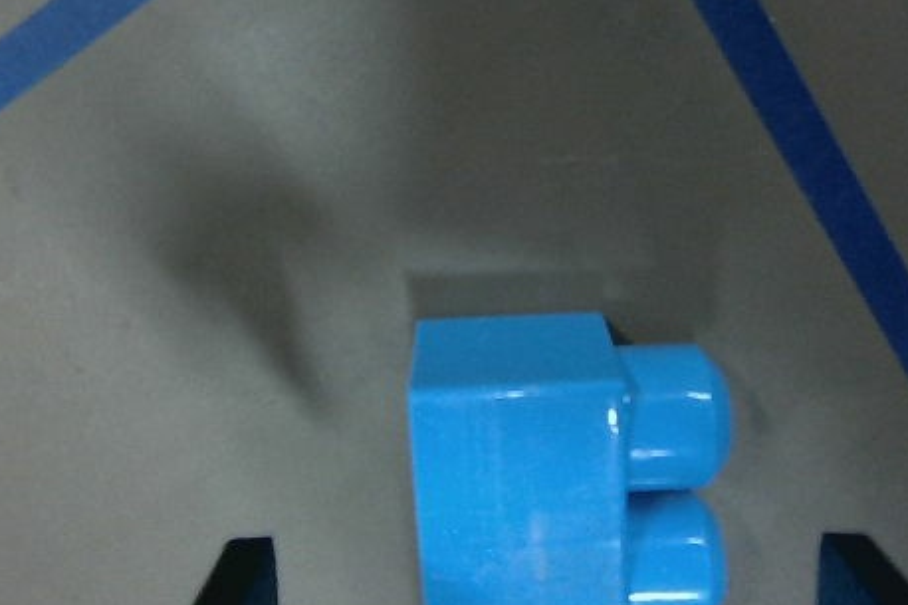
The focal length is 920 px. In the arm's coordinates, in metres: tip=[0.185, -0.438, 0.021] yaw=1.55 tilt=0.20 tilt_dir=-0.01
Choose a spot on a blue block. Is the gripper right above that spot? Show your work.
Blue block: pixel (569, 554)
Going straight down, the gripper lands at: (552, 550)
Error right in the image ≈ 0.002 m
Error up in the image ≈ 0.009 m
Image right, in the arm's axes = (cos(yaw), sin(yaw)) = (cos(1.55), sin(1.55)) = (0.021, 1.000)
Image up, in the arm's axes = (-sin(yaw), cos(yaw)) = (-1.000, 0.021)
Move = error right × image right + error up × image up = 0.002 × (0.021, 1.000) + 0.009 × (-1.000, 0.021) = (-0.009, 0.002) m
New position = tip + move = (0.185, -0.438) + (-0.009, 0.002) = (0.176, -0.436) m
Length of the move = √((-0.009)² + 0.002²) = 0.009 m
Lined up (within 0.02 m)? 0.009 < 0.02, so yes
